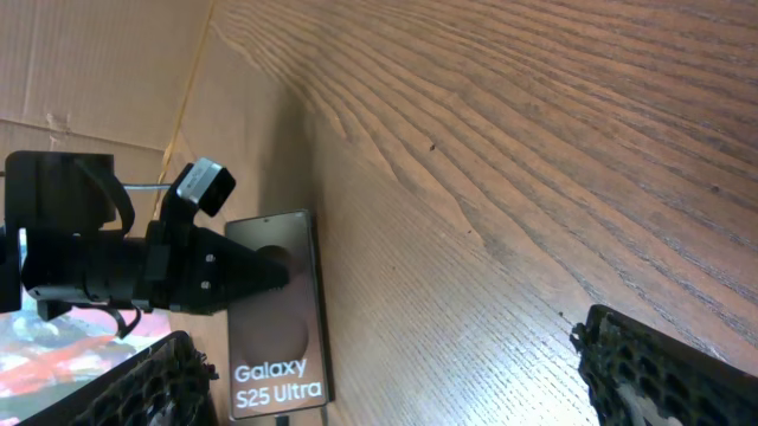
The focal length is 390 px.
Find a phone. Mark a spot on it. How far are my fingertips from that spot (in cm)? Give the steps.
Where the fingertips would meet: at (374, 352), depth ≈ 9.5 cm
Phone: at (277, 347), depth ≈ 30.7 cm
Ahead = object depth − fingertip depth = 30.7 − 9.5 = 21.2 cm
Right of the fingertips ≈ -7.8 cm
Down from the fingertips ≈ 7.5 cm
Distance = √(ahead² + right² + down²) = √(21.2² + (-7.8)² + 7.5²) = 23.8 cm
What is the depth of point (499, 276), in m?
0.206
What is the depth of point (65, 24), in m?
0.560
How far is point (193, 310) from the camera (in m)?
0.294
